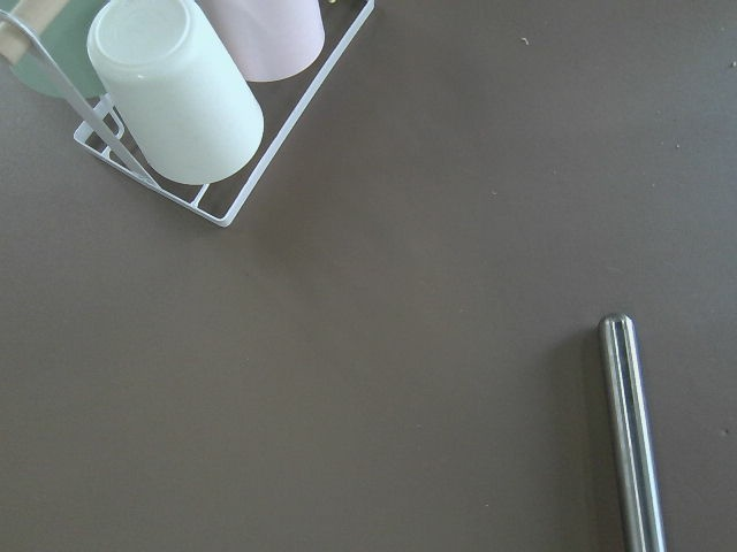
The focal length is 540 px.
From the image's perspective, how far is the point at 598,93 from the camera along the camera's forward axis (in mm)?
438

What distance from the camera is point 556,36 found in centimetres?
44.9

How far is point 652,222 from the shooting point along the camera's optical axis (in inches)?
16.27

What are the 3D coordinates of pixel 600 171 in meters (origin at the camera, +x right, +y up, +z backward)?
(0.182, 0.085, -0.422)

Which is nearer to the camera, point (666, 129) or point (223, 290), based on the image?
point (223, 290)

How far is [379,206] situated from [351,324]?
0.094 metres

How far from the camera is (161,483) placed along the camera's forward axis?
0.360m

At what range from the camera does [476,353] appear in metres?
0.386

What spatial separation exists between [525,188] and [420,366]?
162 millimetres

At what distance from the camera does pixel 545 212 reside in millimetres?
413

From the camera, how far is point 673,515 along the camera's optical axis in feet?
1.197

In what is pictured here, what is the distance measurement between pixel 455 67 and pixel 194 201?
9.28 inches

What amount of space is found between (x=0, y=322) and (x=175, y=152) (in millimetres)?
207

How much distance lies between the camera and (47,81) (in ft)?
0.994

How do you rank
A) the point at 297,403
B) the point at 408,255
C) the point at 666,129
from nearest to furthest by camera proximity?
the point at 297,403, the point at 408,255, the point at 666,129

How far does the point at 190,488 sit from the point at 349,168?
0.256m

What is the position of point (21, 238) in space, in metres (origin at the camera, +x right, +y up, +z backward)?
(-0.257, 0.030, -0.396)

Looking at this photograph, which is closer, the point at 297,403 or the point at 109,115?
the point at 297,403

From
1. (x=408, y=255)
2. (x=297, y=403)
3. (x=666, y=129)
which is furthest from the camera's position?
(x=666, y=129)

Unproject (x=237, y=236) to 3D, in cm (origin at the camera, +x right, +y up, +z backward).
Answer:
(-9.8, 3.2, -40.1)

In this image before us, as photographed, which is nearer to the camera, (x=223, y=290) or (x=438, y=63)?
(x=223, y=290)

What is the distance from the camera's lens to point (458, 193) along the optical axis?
1.358 ft

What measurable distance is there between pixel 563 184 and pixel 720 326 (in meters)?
0.155
